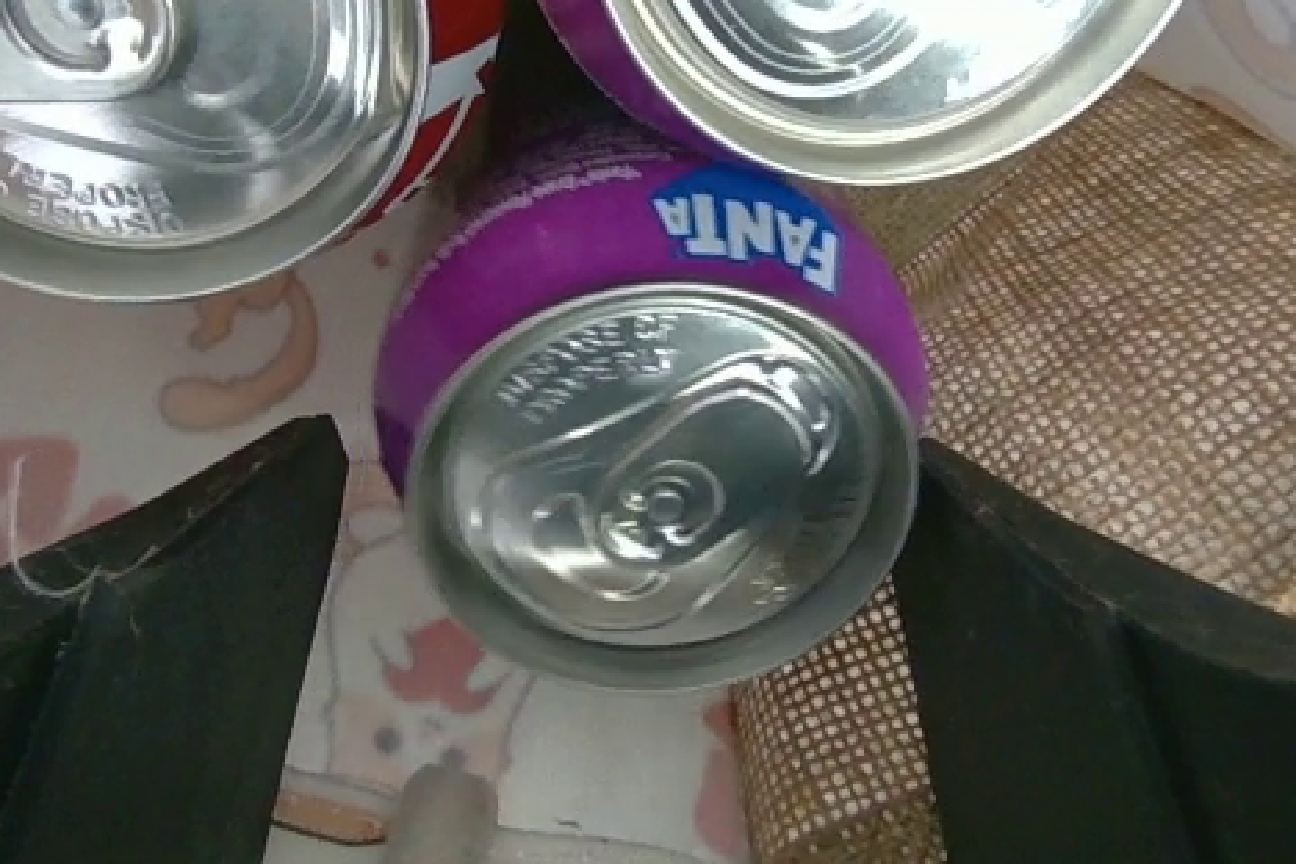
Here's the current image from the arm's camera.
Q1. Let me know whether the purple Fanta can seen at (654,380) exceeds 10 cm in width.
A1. no

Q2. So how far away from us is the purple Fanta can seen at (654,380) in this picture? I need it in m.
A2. 0.101

